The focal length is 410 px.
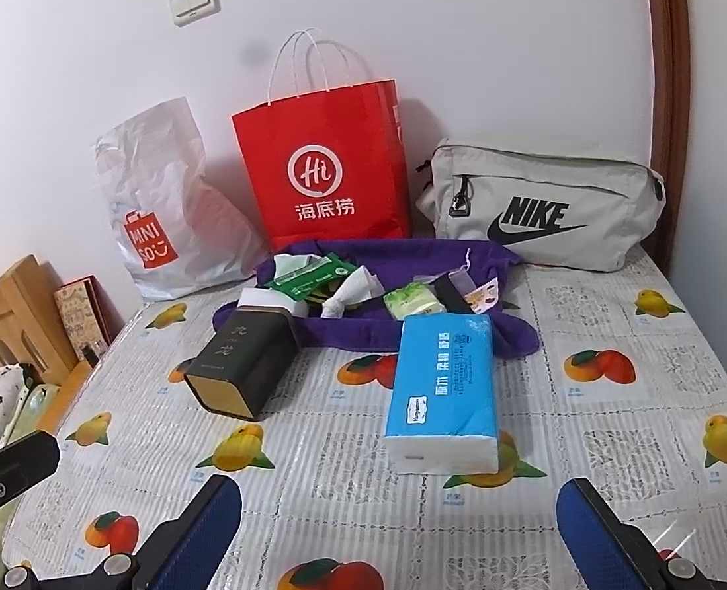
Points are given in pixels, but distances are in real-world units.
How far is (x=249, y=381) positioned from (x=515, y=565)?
0.984 ft

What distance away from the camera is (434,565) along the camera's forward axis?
24.7 centimetres

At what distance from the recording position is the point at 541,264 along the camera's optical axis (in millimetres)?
567

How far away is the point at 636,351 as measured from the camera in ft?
1.280

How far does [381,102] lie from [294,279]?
276mm

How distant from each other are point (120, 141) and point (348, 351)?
45.9 cm

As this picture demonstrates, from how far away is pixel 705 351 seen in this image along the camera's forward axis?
363 mm

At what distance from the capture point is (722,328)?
48.2 cm

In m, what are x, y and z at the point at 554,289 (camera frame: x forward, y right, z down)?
(0.511, 0.256, -0.015)

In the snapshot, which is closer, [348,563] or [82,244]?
[348,563]

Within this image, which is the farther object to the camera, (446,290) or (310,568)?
(446,290)

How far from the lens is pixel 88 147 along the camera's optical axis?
2.339 ft

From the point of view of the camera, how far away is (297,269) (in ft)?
1.967

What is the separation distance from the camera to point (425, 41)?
1.906 ft

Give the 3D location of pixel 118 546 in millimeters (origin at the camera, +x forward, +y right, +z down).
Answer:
(292, -253, 232)

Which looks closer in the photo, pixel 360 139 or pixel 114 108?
pixel 360 139

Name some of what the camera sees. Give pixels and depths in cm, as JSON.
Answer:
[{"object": "dark tea tin", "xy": [243, 365], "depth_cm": 39.5}, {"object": "blue tissue pack", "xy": [444, 396], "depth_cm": 31.4}, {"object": "purple cloth", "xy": [356, 332], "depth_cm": 46.0}]

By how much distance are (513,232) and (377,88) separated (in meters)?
0.282
